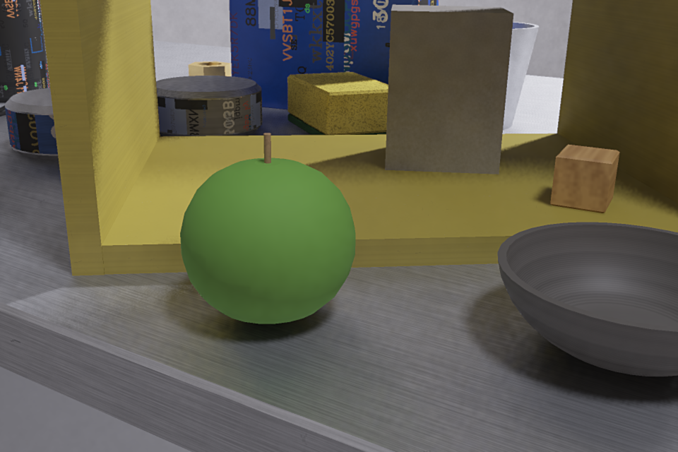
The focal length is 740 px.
depth check: the sponge at 337,104 beyond point 542,334? (Y/N)
Y.
How far away from the viewer does the can at 208,106 sit in centimeters?
The distance between the lens and the can at 208,106 is 51.9 cm.
Depth of the block at 585,178 from the viewer in centimeters?
Looking through the camera, the block at 585,178 is about 34.8 cm away.
distance camera point 329,414
In centimeters, please.
Point 329,414 sits 21.4 cm from the camera.
Along the camera's depth axis, how much farther is point 444,280 than point 259,256 in centimeters?
In this image, point 444,280 is behind point 259,256 by roughly 7.1 cm.
Give me the range from the camera to point 520,181. In centimeters, please.
Looking through the camera, point 520,181 is about 39.8 cm away.
For point 585,128 and point 291,53, which is farther from the camera?
Given point 585,128 and point 291,53, the farther one from the lens is point 291,53.
dist the can at 208,106 to the block at 585,178 in centimeters?
The distance from the can at 208,106 to the block at 585,178 is 27.6 cm.
